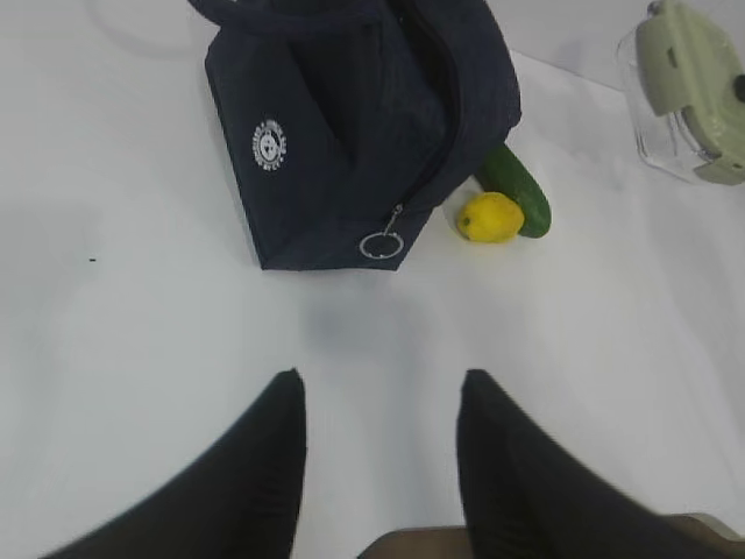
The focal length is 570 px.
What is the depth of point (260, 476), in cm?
7.9
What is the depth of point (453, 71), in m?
0.334
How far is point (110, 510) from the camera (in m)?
0.306
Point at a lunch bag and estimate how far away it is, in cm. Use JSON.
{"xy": [350, 129], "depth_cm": 33.2}
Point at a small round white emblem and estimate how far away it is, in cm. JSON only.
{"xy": [270, 144], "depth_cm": 39.7}
